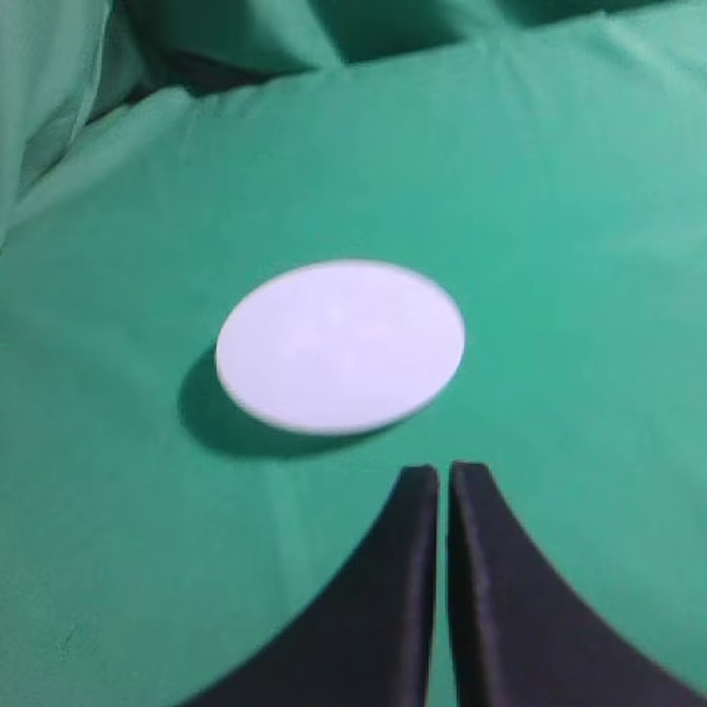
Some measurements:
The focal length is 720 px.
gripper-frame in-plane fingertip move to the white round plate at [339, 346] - Left by 4.9 cm; down by 6.0 cm
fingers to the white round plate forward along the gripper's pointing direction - 22.0 cm
